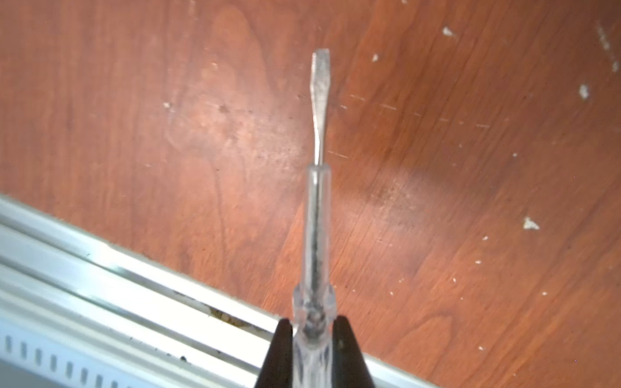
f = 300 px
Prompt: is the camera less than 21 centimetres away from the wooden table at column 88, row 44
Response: yep

